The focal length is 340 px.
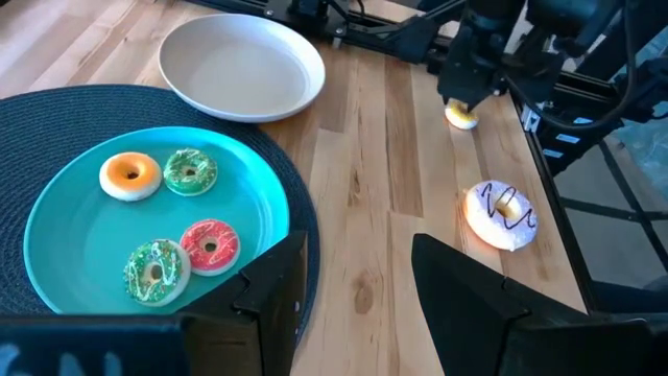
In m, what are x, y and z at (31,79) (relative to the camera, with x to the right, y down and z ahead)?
(-0.334, -0.122, 0.367)

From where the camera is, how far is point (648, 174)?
7.231 feet

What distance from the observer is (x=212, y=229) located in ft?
0.962

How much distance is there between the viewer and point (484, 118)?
0.530m

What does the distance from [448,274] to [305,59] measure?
1.451 ft

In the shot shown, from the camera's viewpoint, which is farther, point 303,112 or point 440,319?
point 303,112

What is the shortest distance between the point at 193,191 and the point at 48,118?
178 millimetres

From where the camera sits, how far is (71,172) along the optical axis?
11.43 inches

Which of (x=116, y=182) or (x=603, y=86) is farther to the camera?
(x=603, y=86)

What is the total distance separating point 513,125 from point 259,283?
0.569 metres

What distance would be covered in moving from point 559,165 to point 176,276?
0.786 m

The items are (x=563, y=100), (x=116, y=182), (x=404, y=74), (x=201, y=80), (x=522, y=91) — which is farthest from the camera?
(x=563, y=100)

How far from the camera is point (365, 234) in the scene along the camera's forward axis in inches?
14.03

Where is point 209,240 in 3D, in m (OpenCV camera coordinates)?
(-0.109, 0.042, 0.288)

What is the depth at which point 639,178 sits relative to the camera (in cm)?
221.5

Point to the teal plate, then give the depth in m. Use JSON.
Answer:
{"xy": [63, 224], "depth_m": 0.276}

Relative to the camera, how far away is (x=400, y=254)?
13.88 inches

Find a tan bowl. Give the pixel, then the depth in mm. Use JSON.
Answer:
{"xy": [241, 67], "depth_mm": 452}

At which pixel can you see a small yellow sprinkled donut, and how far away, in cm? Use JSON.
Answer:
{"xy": [459, 116], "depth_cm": 49.2}

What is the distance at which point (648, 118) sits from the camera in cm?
63.8
